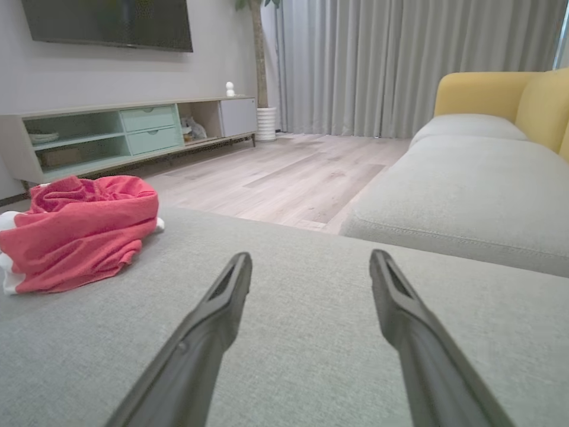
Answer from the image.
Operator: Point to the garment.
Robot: (74, 237)
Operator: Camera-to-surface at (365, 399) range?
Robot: roughly 0.19 m
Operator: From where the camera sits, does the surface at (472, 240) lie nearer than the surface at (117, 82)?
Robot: yes
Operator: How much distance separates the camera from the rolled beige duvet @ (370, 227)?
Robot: not in the image
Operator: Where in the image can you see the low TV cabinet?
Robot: (122, 134)
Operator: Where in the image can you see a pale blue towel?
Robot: can't see any pale blue towel
